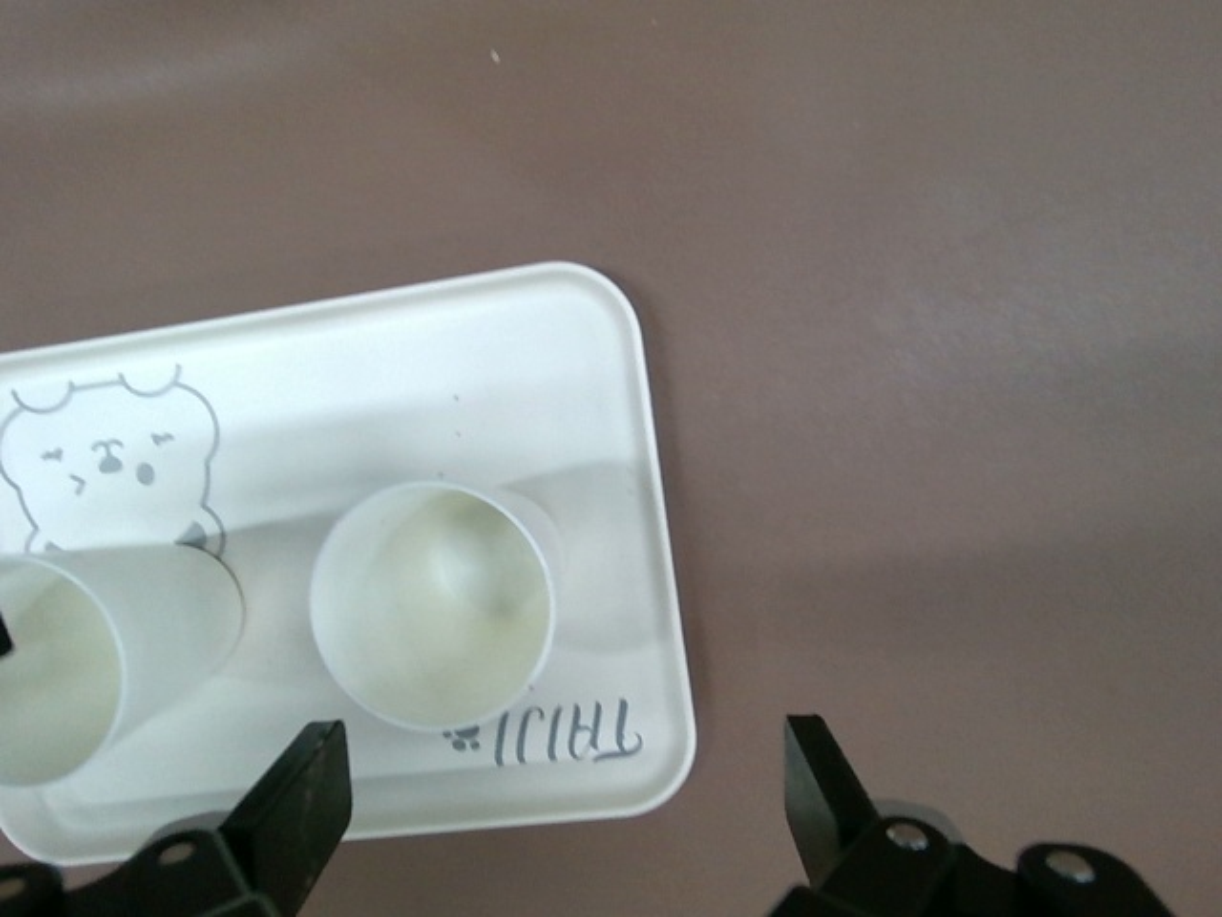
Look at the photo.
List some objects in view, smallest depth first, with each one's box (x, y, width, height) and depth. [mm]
1. white plastic cup: [0, 544, 242, 243], 269 mm
2. white plastic cup: [311, 481, 247, 251], 304 mm
3. white tray: [0, 264, 695, 601], 311 mm

